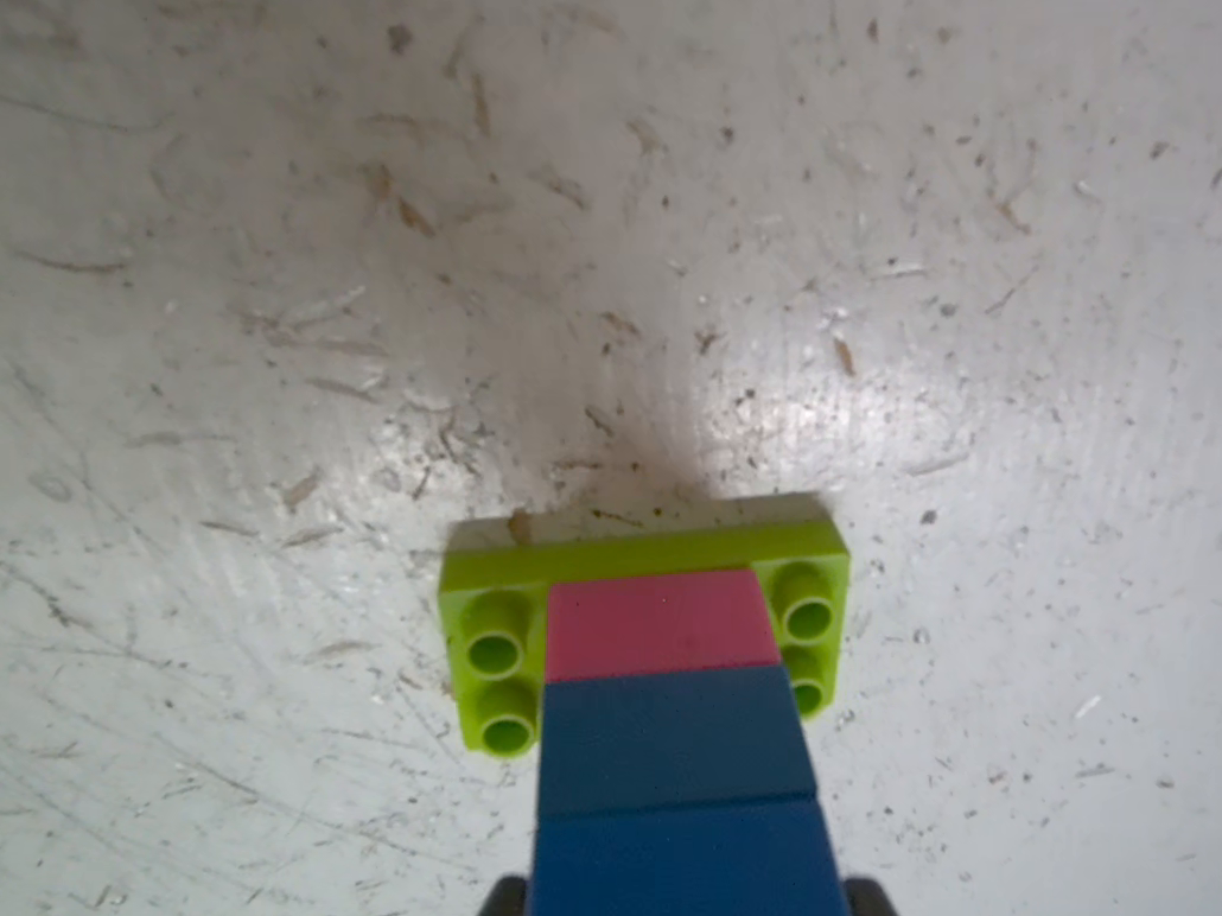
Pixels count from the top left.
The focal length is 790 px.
Guess the length of the small blue lego brick seen at (697, 736). -> 0.030m
How far is the small blue lego brick seen at (697, 736) from me, looking through this camera? -> 0.092m
